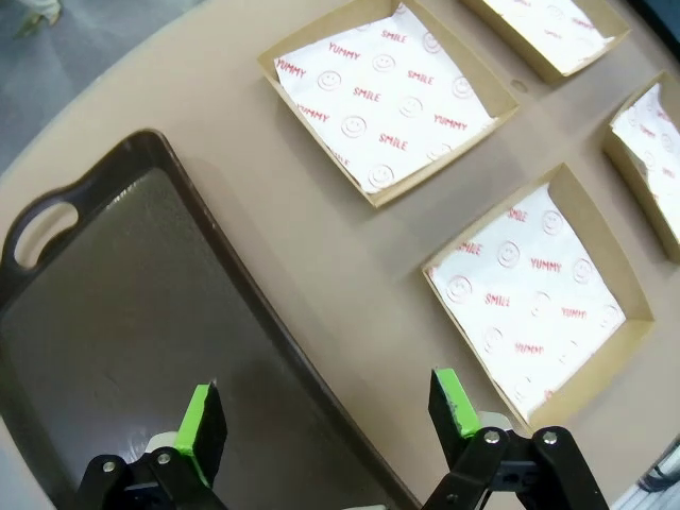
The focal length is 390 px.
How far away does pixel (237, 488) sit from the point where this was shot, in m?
Approx. 0.244 m
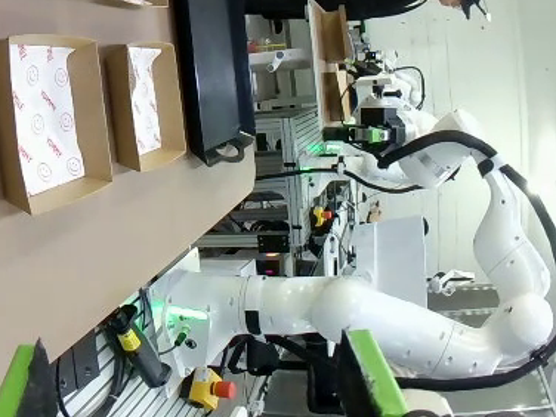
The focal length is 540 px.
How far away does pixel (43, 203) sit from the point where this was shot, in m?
Approx. 0.430 m
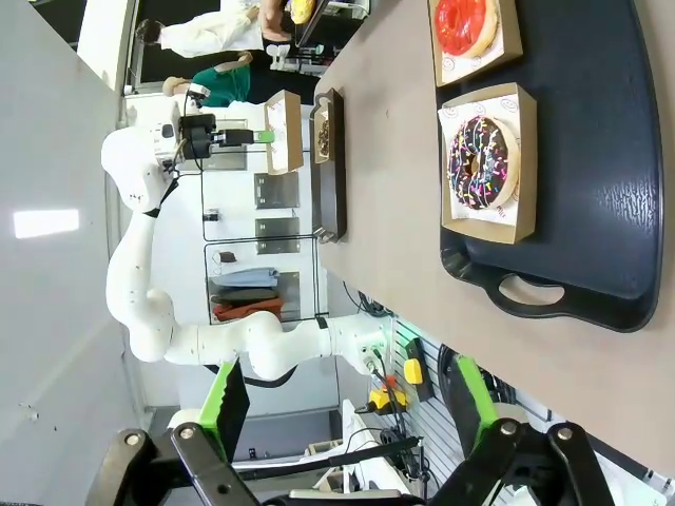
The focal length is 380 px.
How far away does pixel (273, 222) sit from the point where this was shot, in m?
Approx. 4.499 m
